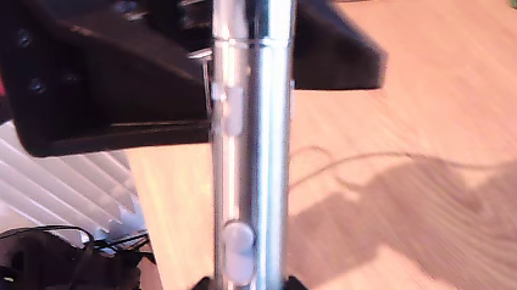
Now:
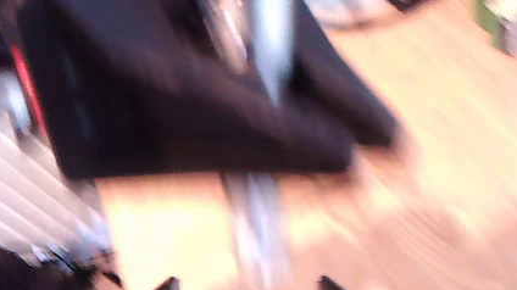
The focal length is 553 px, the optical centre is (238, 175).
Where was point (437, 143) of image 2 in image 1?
[456, 107]
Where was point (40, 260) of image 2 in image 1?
[84, 242]
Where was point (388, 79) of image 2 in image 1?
[406, 46]
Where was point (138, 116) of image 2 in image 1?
moved
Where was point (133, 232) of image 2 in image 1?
[160, 209]
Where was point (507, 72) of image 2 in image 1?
out of view
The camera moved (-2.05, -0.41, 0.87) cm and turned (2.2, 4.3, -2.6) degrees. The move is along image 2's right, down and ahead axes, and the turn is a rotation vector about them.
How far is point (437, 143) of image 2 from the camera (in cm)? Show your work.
In image 1: (456, 107)
Lens distortion: small
Without the rotation = (456, 107) rotated by (-2.2, -4.3, 2.6) degrees = (411, 139)
Parallax in x = 411 - 437 = -26 px
Pixels from centre = 411 - 238 = 173 px
Depth = (focal length * move right - pixels from centre * move ahead) / parallax = (553 * (-2.05) - 173 * 0.87) / (-26) = (-1133.65 - 150.51) / (-26) = -1284.16 / (-26) = 49.4 cm
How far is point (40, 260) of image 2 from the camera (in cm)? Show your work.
In image 1: (84, 242)
Lens distortion: small
Without the rotation = (84, 242) rotated by (-2.2, -4.3, 2.6) degrees = (34, 257)
Parallax in x = 34 - 40 = -6 px, too small to triangulate
Depth ~ 143.7 cm
